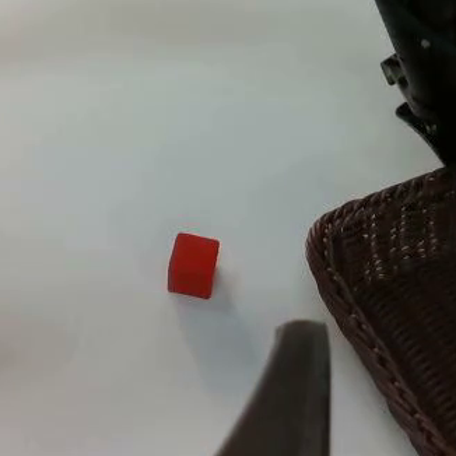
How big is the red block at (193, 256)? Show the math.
Real size ≈ 4.0 cm
Edge pixels: (188, 294), (197, 236)
Size in pixels = √((197 - 188)² + (294 - 236)²) = 59 px
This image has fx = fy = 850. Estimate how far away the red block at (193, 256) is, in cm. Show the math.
Distance from the camera = focal length × real size / size in pixels = 850 × 4.0 / 59 = 57.6 cm
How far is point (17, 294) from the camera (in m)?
0.560
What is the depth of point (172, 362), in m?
0.546
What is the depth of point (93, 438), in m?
0.506
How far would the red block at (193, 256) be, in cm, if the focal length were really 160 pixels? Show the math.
Distance from the camera = focal length × real size / size in pixels = 160 × 4.0 / 59 = 10.8 cm
